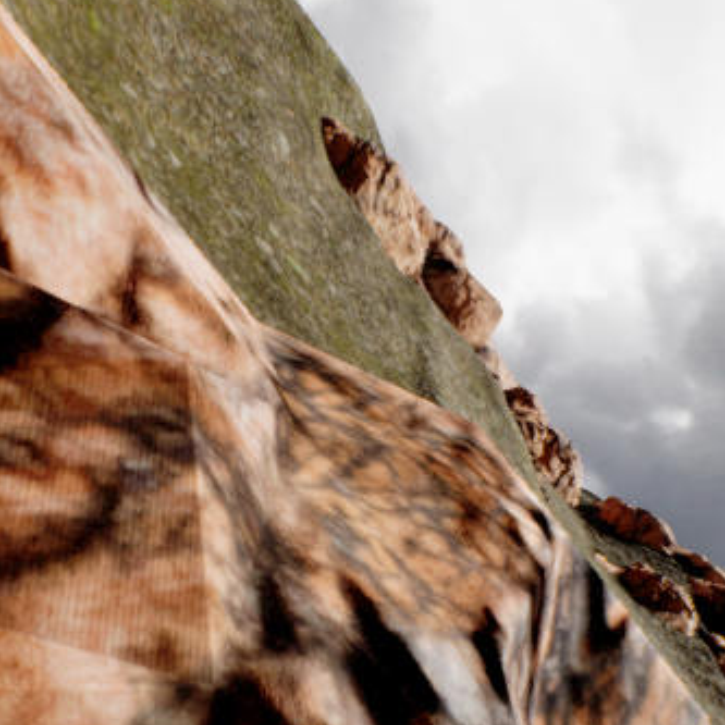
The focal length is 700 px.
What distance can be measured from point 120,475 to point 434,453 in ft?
11.7

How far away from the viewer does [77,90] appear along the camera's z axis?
2716 centimetres

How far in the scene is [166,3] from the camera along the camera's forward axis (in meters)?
43.9

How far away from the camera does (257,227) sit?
120 ft

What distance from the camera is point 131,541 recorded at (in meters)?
3.17

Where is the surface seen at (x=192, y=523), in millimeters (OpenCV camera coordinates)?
(-857, 818, 3355)

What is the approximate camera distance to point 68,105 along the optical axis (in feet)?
15.3

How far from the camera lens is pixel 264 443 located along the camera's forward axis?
4.63 meters

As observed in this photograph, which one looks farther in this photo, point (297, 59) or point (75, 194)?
point (297, 59)

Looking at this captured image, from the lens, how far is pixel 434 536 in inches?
207

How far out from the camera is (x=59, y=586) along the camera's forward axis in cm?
291

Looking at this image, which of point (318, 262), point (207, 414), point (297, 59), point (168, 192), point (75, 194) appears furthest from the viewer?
point (297, 59)

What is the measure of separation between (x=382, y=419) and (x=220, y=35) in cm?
5279

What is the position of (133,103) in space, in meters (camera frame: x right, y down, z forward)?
(-10.31, -11.26, 32.22)

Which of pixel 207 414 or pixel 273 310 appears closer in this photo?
pixel 207 414

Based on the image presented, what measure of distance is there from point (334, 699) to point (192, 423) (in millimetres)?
1624

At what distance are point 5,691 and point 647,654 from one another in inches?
260

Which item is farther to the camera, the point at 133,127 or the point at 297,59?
the point at 297,59

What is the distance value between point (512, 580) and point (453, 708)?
1659 mm

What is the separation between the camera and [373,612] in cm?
413

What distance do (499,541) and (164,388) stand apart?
3.32 meters

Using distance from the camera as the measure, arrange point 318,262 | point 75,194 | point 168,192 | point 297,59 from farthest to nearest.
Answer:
1. point 297,59
2. point 318,262
3. point 168,192
4. point 75,194

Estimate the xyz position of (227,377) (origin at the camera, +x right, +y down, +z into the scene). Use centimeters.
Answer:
(-101, 14, 508)
